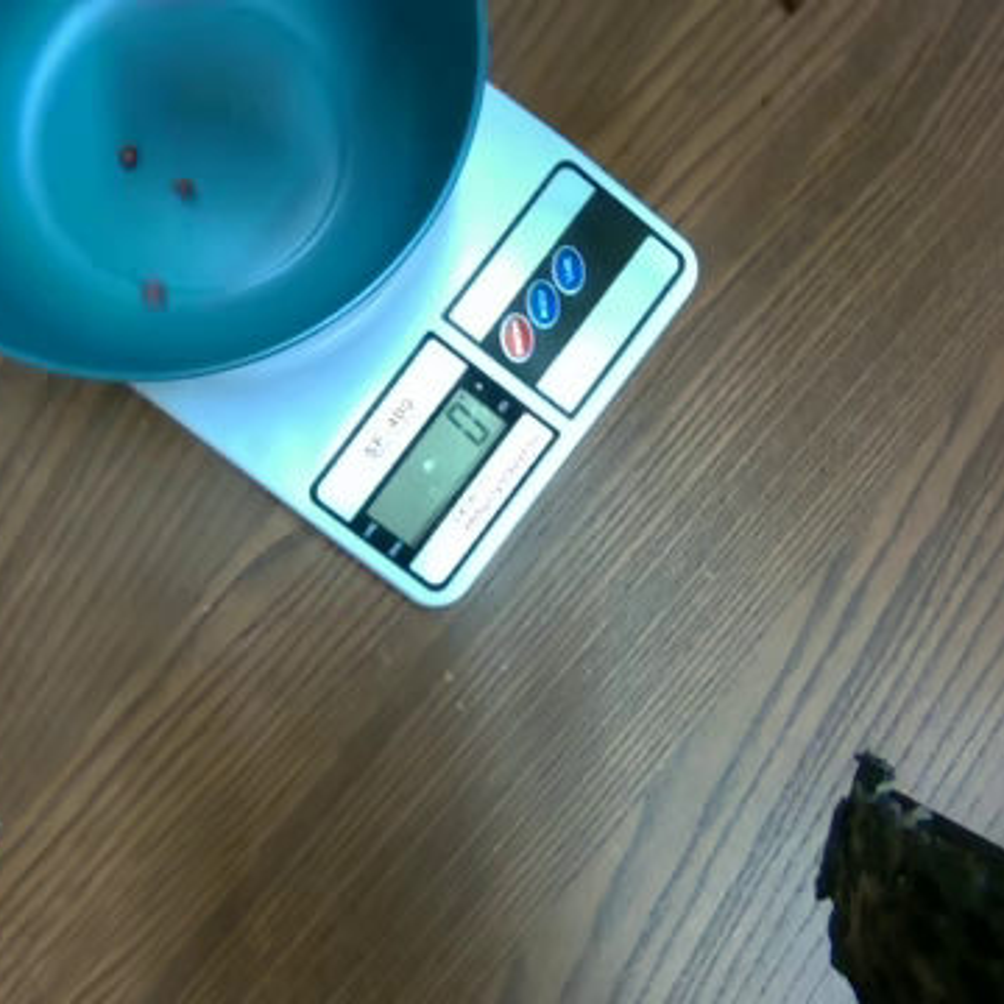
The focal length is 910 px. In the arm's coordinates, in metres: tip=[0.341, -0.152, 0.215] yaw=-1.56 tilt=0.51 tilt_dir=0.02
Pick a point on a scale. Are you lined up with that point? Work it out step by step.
Scale: pixel (408, 428)
Where the gripper would land: (407, 635)
Error right in the image ≈ -0.001 m
Error up in the image ≈ 0.069 m
Image right, in the arm's axes = (cos(yaw), sin(yaw)) = (cos(-1.56), sin(-1.56)) = (0.011, -1.000)
Image up, in the arm's axes = (-sin(yaw), cos(yaw)) = (1.000, 0.011)
Move = error right · image right + error up · image up = -0.001 · (0.011, -1.000) + 0.069 · (1.000, 0.011) = (0.069, 0.002) m
Goal = tip + move = (0.341, -0.152) + (0.069, 0.002) = (0.410, -0.150) m
Length of the move = √(0.069² + 0.002²) = 0.069 m
Lined up (within 0.02 m)? 0.069 ≥ 0.02, so no
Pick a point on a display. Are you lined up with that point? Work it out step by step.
Display: pixel (464, 433)
Where the gripper would land: (407, 635)
Error right in the image ≈ 0.018 m
Error up in the image ≈ 0.068 m
Image right, in the arm's axes = (cos(yaw), sin(yaw)) = (cos(-1.56), sin(-1.56)) = (0.011, -1.000)
Image up, in the arm's axes = (-sin(yaw), cos(yaw)) = (1.000, 0.011)
Move = error right · image right + error up · image up = 0.018 · (0.011, -1.000) + 0.068 · (1.000, 0.011) = (0.068, -0.017) m
Goal = tip + move = (0.341, -0.152) + (0.068, -0.017) = (0.409, -0.169) m
Length of the move = √(0.068² + (-0.017)²) = 0.070 m
Lined up (within 0.02 m)? 0.070 ≥ 0.02, so no
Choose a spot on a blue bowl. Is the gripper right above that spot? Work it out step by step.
Blue bowl: pixel (283, 101)
Where the gripper would land: (407, 635)
Error right in the image ≈ -0.041 m
Error up in the image ≈ 0.169 m
Image right, in the arm's axes = (cos(yaw), sin(yaw)) = (cos(-1.56), sin(-1.56)) = (0.011, -1.000)
Image up, in the arm's axes = (-sin(yaw), cos(yaw)) = (1.000, 0.011)
Move = error right · image right + error up · image up = -0.041 · (0.011, -1.000) + 0.169 · (1.000, 0.011) = (0.169, 0.043) m
Goal = tip + move = (0.341, -0.152) + (0.169, 0.043) = (0.510, -0.109) m
Length of the move = √(0.169² + 0.043²) = 0.174 m
Lined up (within 0.02 m)? 0.174 ≥ 0.02, so no
